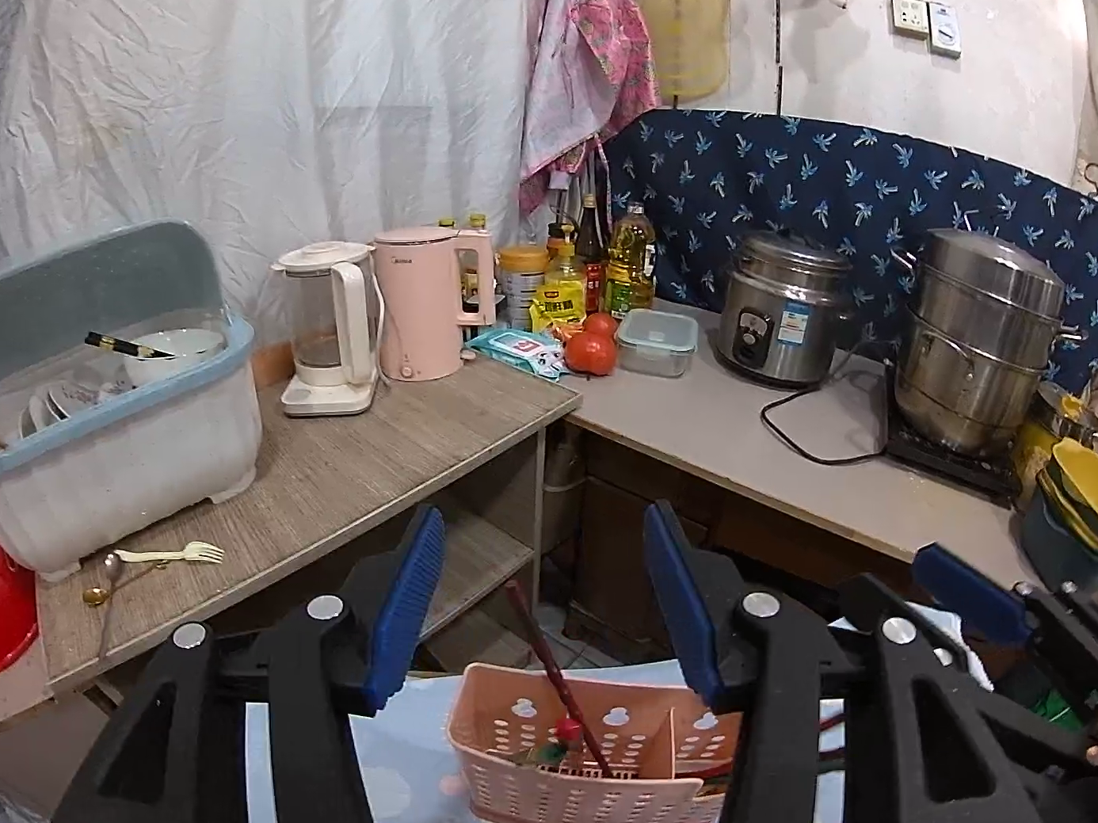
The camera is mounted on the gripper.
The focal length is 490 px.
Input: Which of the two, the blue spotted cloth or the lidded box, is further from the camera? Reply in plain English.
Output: I'd go with the lidded box.
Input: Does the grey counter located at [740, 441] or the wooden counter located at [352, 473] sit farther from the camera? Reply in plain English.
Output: The grey counter, by depth.
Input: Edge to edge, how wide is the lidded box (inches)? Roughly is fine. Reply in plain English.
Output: It measures about 6in.
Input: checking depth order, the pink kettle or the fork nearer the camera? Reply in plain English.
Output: It looks like the fork is nearer.
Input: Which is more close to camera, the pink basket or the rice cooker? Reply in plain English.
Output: The nearer one is the pink basket.
